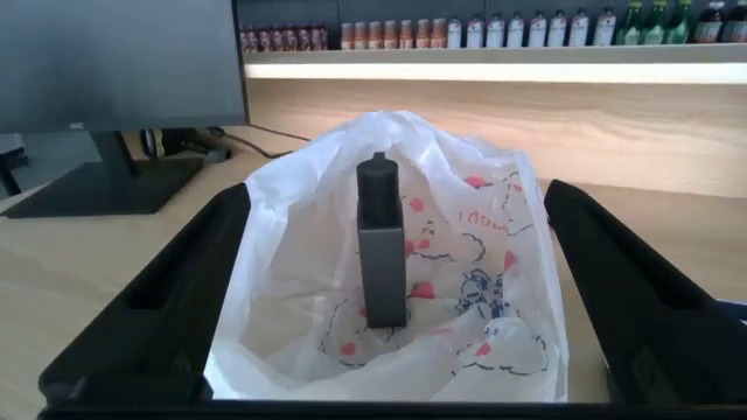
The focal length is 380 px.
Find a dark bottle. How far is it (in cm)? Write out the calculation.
Pixel: (381, 250)
Edge pixels: (358, 242), (403, 238)
Size in the image = √((403 − 358)² + (242 − 238)²) = 45 px
Actual size ≈ 3.2 cm
Depth = focal length × actual size / size in the image = 380 × 3.2 / 45 = 27.0 cm
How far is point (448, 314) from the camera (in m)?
0.32
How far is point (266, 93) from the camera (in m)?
0.63
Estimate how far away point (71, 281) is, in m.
0.42
